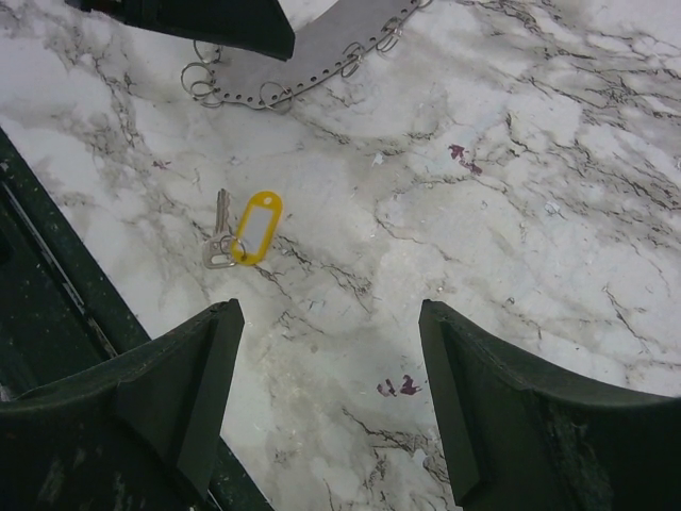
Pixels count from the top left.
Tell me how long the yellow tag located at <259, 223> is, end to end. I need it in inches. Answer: 1.9 in
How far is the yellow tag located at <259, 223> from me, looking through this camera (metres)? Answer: 0.256 m
